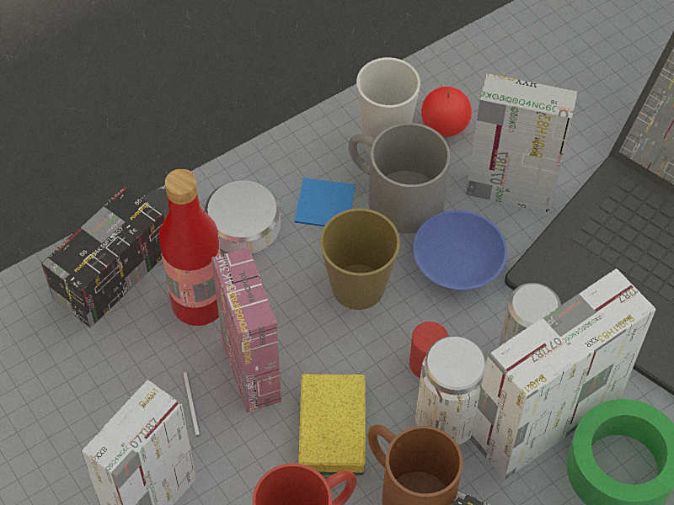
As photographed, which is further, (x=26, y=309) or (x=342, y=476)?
(x=26, y=309)

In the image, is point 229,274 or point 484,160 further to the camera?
point 484,160

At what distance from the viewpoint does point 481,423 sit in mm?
1420

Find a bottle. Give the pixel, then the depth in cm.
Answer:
(189, 252), 142.0 cm

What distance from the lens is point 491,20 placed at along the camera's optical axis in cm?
178.0

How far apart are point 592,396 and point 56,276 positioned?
1.872ft

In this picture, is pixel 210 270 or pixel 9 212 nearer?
pixel 210 270

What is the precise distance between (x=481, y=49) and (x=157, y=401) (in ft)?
2.268

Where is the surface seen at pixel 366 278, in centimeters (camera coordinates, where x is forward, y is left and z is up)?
(147.6, -3.0, -2.7)

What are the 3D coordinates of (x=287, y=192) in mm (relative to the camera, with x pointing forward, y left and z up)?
(1638, 57, 70)

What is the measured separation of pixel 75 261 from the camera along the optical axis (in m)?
1.494

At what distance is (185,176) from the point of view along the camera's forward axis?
4.482ft

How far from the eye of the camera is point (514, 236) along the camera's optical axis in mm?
1607

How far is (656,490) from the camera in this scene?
1392 millimetres

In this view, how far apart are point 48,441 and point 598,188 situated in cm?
67.8

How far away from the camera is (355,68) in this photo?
2.145 meters

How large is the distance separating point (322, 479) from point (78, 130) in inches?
28.66

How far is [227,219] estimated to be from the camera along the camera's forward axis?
5.167 feet
